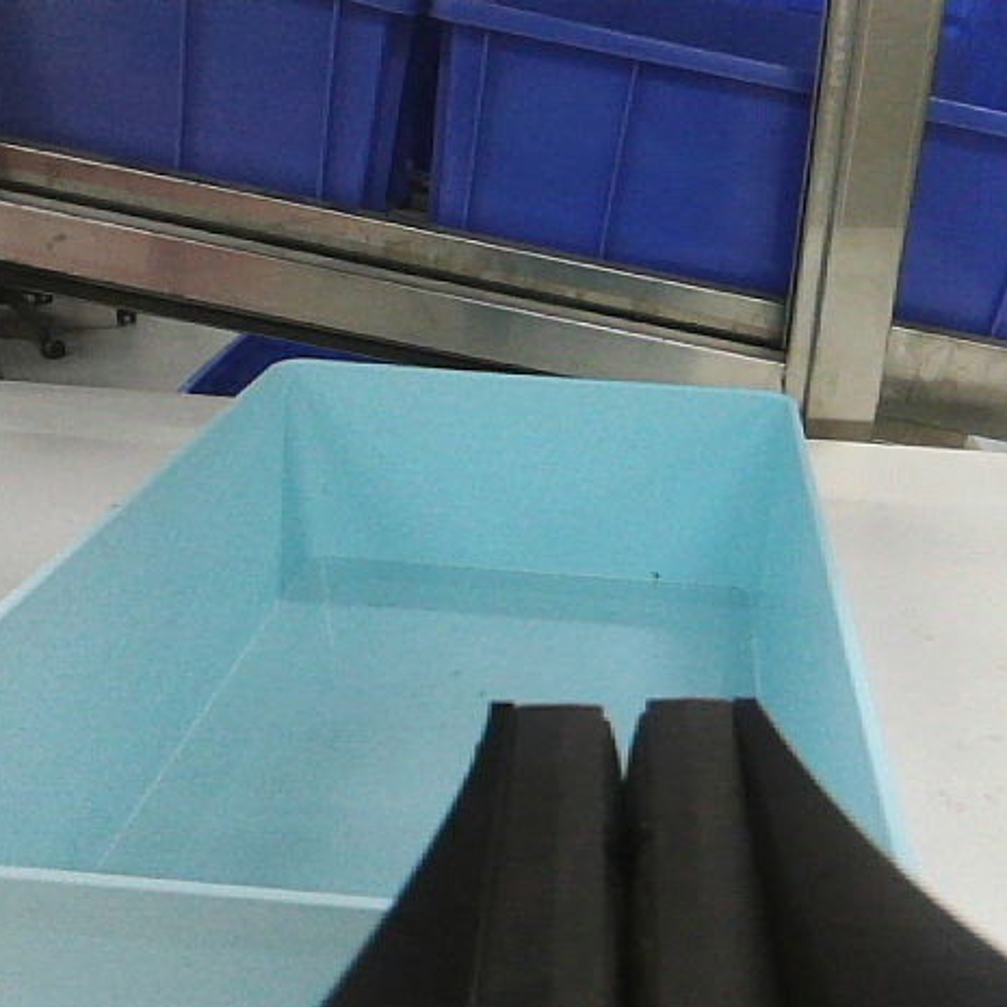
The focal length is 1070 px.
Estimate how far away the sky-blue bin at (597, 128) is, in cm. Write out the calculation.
Real size ≈ 24.4 cm
Edges: (437, 110), (805, 153)
Size in the image = sqrt((805 - 437)^2 + (153 - 110)^2) = 371 px
Distance from the camera = focal length * real size / size in the image = 1070 * 24.4 / 371 = 70.4 cm
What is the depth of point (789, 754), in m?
0.100
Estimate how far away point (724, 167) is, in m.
0.701
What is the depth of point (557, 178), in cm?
72.0
